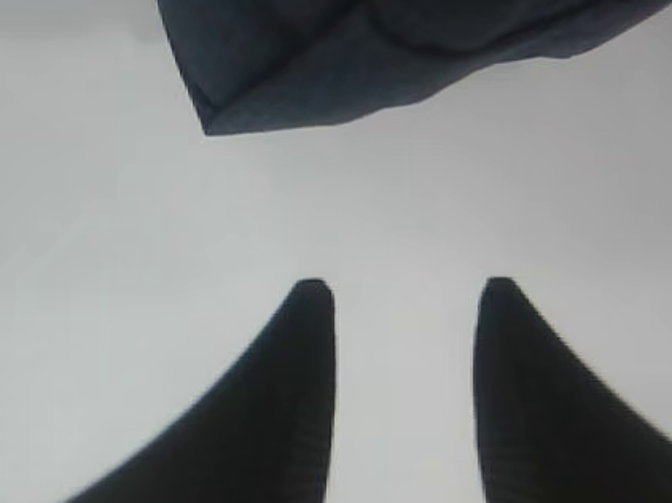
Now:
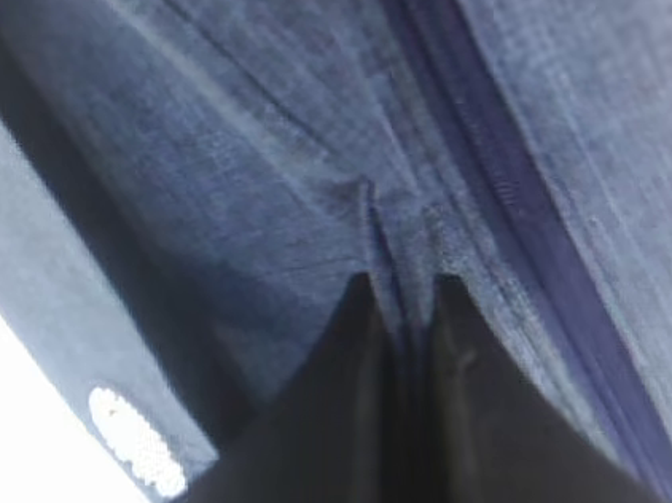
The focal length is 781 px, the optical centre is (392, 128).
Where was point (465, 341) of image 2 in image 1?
on the gripper
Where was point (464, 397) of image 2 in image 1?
on the gripper
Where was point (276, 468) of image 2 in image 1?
on the gripper
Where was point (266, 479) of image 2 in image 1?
on the gripper
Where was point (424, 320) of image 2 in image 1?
on the gripper
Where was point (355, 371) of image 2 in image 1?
on the gripper
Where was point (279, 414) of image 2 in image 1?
on the gripper
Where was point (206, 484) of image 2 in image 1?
on the gripper
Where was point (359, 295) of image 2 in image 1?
on the gripper
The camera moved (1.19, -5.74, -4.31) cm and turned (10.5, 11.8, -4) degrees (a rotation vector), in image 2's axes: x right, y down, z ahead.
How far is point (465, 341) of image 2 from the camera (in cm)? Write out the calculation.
In image 1: it moves with the camera, so can't triangulate
Depth ≈ 9.5 cm
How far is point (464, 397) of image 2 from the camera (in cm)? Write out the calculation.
In image 1: it moves with the camera, so can't triangulate
Depth ≈ 8.4 cm
